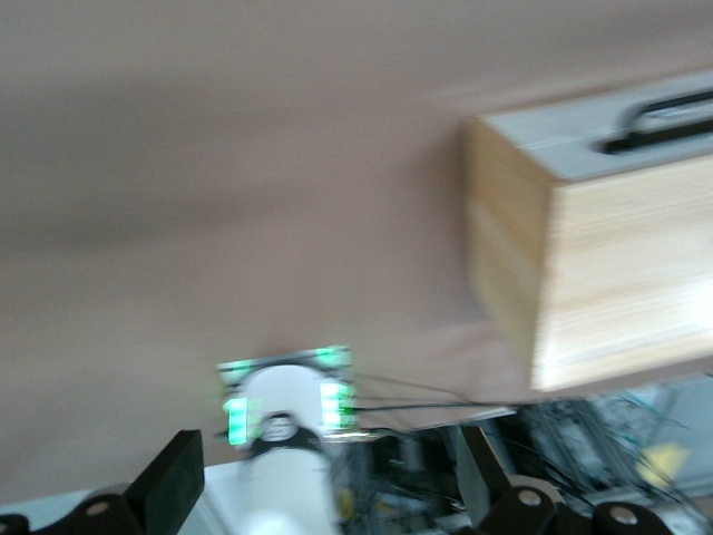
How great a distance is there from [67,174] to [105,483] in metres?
0.625

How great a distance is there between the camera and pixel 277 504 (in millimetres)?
528

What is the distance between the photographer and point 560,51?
0.474 metres

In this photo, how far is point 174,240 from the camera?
53.8cm

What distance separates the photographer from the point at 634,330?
44.7cm

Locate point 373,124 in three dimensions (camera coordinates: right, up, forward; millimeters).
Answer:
(16, 168, 490)

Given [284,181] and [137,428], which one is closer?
[284,181]

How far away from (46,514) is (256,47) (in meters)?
0.946

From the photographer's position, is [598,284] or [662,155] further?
[598,284]

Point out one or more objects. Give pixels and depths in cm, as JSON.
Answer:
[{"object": "cabinet", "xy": [601, 244], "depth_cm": 37.5}]

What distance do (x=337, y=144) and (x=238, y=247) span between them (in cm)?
18.4

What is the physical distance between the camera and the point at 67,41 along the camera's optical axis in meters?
0.402

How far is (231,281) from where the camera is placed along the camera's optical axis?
1.923ft

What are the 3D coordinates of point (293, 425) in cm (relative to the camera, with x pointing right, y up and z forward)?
(-9.6, -22.1, 62.2)

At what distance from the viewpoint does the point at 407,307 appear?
66.0 cm

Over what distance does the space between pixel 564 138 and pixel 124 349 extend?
24.65 inches

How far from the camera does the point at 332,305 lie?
63.6 centimetres

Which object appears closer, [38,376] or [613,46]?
[613,46]
